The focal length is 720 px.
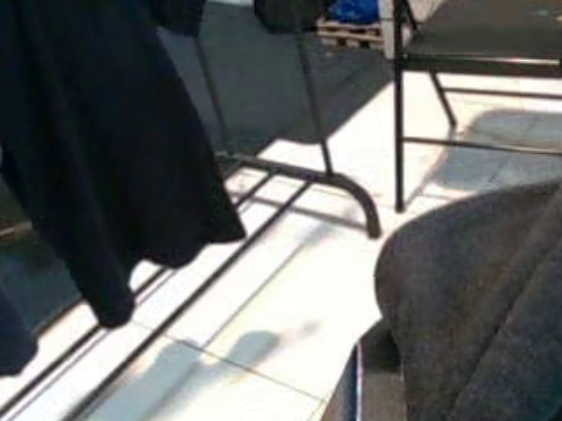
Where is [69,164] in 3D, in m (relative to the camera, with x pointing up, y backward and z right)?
(0.059, -0.938, -0.267)

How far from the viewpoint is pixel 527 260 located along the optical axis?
7.8 cm

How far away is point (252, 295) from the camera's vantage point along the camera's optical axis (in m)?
1.534

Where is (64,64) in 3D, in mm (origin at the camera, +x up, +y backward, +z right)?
(181, -912, -266)

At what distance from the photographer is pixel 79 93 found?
0.926 meters

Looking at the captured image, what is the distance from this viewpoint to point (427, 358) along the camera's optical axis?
0.264 ft

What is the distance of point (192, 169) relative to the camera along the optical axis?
1038 mm

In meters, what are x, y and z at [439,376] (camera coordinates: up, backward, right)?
(-0.018, -0.077, 0.018)

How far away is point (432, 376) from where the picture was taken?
7.8 cm

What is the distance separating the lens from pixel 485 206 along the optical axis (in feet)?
0.362

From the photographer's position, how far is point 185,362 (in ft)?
4.573

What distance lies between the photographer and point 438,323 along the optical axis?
86mm

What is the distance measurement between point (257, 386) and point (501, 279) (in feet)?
4.140
